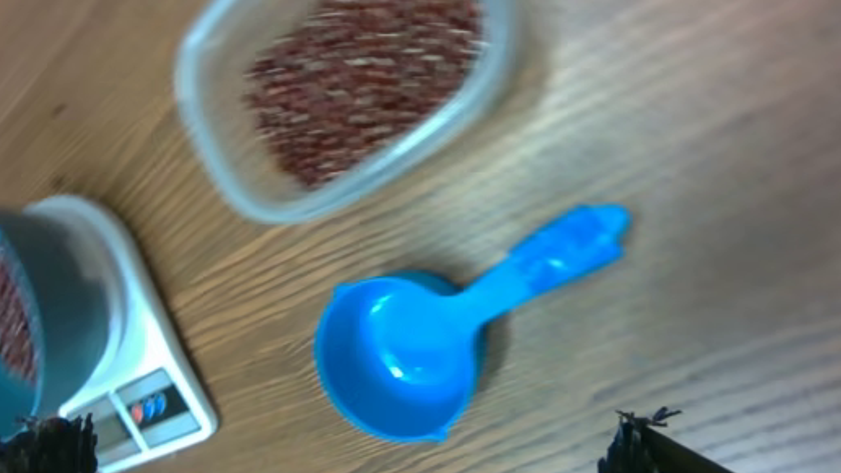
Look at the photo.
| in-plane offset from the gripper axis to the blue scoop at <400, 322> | right by 1.0 in / down by 3.5 in |
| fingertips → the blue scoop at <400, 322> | 8.2 in |
